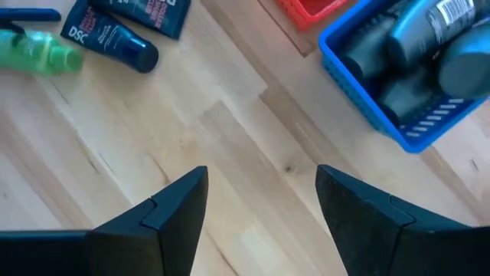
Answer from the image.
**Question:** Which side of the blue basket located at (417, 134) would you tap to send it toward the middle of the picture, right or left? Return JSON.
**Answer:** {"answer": "right"}

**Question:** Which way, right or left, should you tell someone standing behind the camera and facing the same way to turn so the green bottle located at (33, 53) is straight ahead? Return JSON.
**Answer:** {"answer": "left"}

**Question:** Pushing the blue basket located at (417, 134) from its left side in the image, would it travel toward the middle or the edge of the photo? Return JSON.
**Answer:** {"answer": "the edge"}

